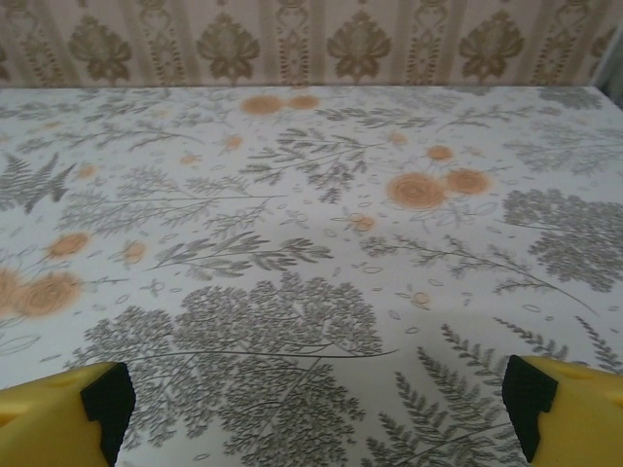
Give me the depth of the spot at <38, 101>. Use mm. Reply in plain English.
=> 382mm.
Which is nearer in depth, the spot at <29, 311> or the spot at <470, 151>? Reply in plain English.
=> The spot at <29, 311>, it seems.
Give an estimate of the distance between the spot at <590, 356> and the spot at <38, 101>. Use mm. Reply in plain English.
=> The distance is about 500mm.
Depth estimate for the spot at <22, 238>, please. Use mm. Reply in plain English.
=> I'd estimate 246mm.
In this picture, how far from the camera is the spot at <590, 356>? Use mm. Reply in plain English.
=> 185mm or so.
